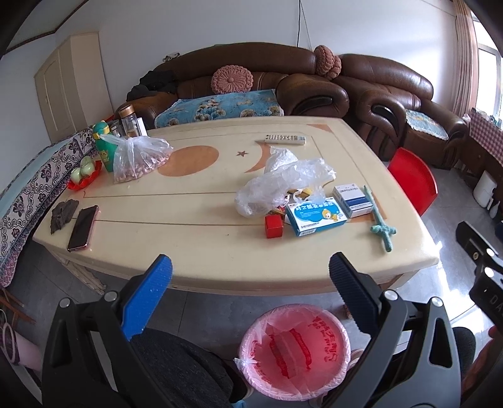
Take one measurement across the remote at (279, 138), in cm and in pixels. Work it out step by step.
Physical size ≈ 13.9 cm
Endpoints: (264, 138), (306, 140)
Size in the image = sqrt((306 - 264)^2 + (140 - 138)^2) = 42 px
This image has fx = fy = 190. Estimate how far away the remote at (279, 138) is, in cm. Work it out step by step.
Depth = focal length * physical size / size in the image = 190 * 13.9 / 42 = 62.9 cm
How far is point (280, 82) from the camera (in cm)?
138.5
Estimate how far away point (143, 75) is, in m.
1.722
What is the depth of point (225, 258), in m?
0.327
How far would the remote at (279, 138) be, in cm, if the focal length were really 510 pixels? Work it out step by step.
Depth = focal length * physical size / size in the image = 510 * 13.9 / 42 = 168.8 cm
